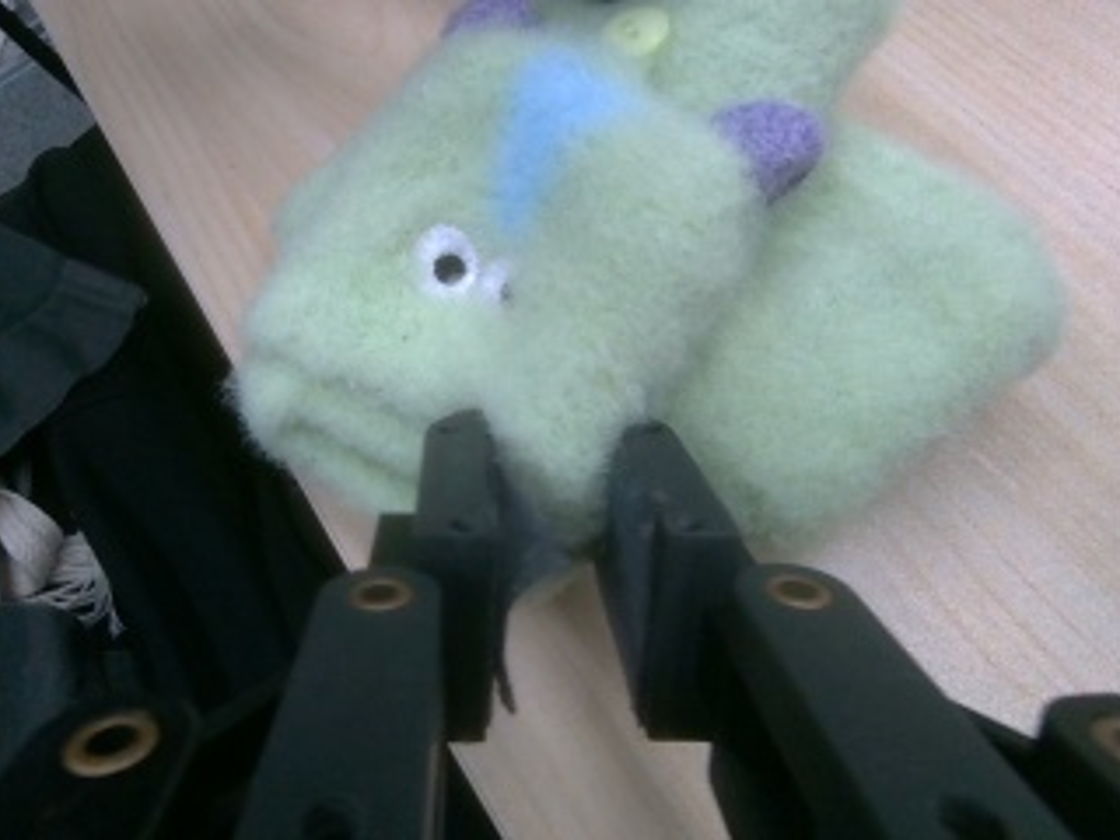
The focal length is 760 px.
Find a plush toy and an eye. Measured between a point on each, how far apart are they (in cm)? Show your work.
Plush toy: at (610, 243), depth ≈ 10.4 cm
Eye: at (442, 250), depth ≈ 11.3 cm
Gap across the image ≈ 2.3 cm
Depth gap = 11.3 - 10.4 = 0.9 cm
Distance = √(gap across the image² + depth gap²) = √(2.3² + 0.9²) = 2.5 cm
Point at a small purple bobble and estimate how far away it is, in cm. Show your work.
Pixel: (775, 131)
Edge pixels: (750, 102), (804, 176)
Size in the image = √((804 - 750)² + (176 - 102)²) = 92 px
Actual size ≈ 1.3 cm
Distance from the camera = focal length × actual size / size in the image = 760 × 1.3 / 92 = 10.7 cm
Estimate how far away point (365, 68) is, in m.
0.172
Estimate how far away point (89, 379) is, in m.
0.261
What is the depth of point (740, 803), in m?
0.063
